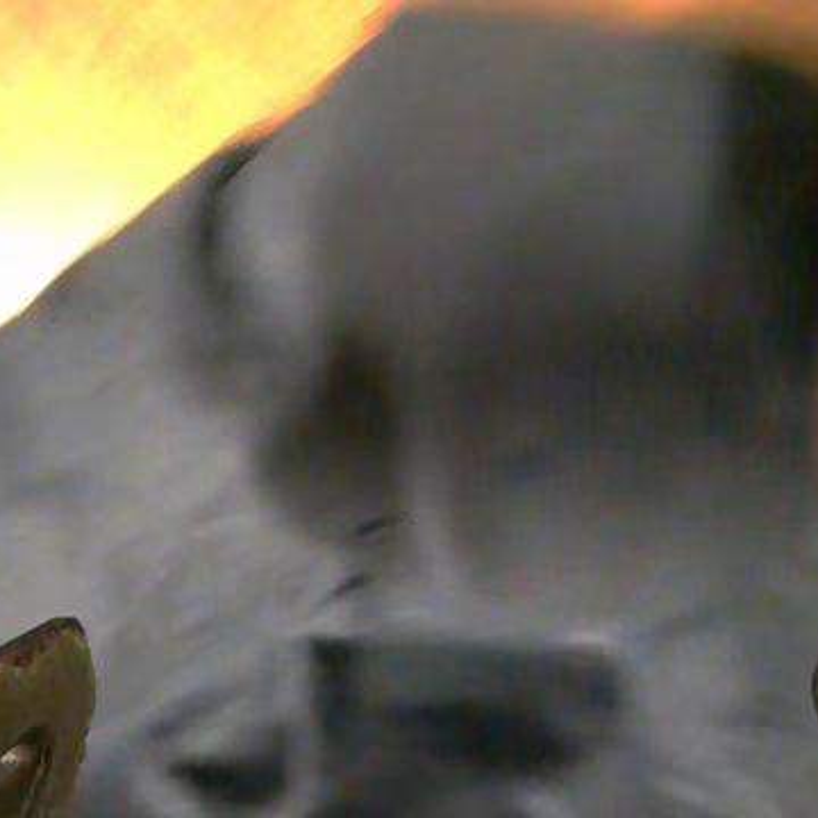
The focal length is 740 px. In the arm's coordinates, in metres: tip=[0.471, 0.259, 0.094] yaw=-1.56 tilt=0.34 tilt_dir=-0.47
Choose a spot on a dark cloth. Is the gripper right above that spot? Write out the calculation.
Dark cloth: at (401, 398)
Going straight down, the gripper lands at: (385, 484)
Offset right in the image: about 0.004 m
Offset up in the image: about 0.023 m
Image right, in the arm's axes = (cos(yaw), sin(yaw)) = (cos(-1.56), sin(-1.56)) = (0.011, -1.000)
Image up, in the arm's axes = (-sin(yaw), cos(yaw)) = (1.000, 0.011)
Move = offset right * image right + offset up * image up = 0.004 * (0.011, -1.000) + 0.023 * (1.000, 0.011) = (0.023, -0.004) m
New position = tip + move = (0.471, 0.259) + (0.023, -0.004) = (0.494, 0.255) m
Length of the move = sqrt(0.023^2 + (-0.004)^2) = 0.023 m
Lined up (within 0.02 m)? 0.023 >= 0.02, so no
